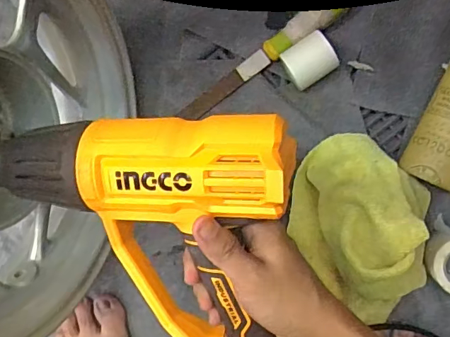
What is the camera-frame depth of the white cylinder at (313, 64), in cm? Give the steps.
Edge pixels: (287, 76), (332, 46)
True size across the line of sight ≈ 6.0 cm
Size in the image = √((332 − 287)² + (76 − 46)²) = 54 px
Focal length ≈ 460 px
Depth = focal length × true size / size in the image = 460 × 6.0 / 54 = 51.1 cm
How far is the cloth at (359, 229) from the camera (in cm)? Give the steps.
Edge pixels: (302, 160), (425, 283)
True size across the line of sight ≈ 18.1 cm
Size in the image = √((425 − 302)² + (283 − 160)²) = 174 px
Depth = focal length × true size / size in the image = 460 × 18.1 / 174 = 47.9 cm
